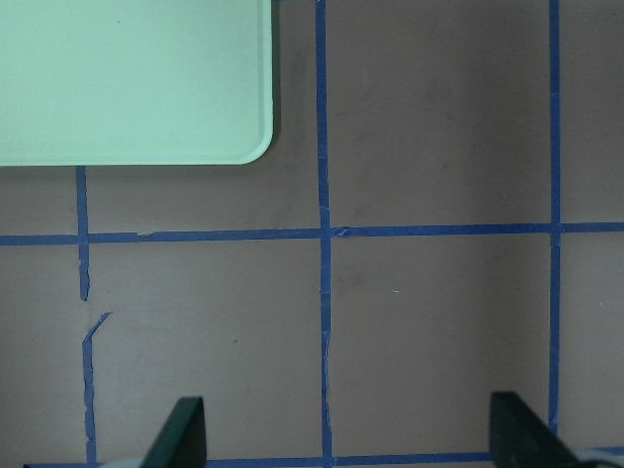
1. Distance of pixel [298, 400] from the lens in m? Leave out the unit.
0.50
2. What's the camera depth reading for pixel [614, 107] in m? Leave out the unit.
0.48
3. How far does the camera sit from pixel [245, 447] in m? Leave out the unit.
0.50
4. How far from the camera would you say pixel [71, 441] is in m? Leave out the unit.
0.49
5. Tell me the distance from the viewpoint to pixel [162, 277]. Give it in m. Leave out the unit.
0.48
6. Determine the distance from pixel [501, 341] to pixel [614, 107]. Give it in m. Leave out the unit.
0.27
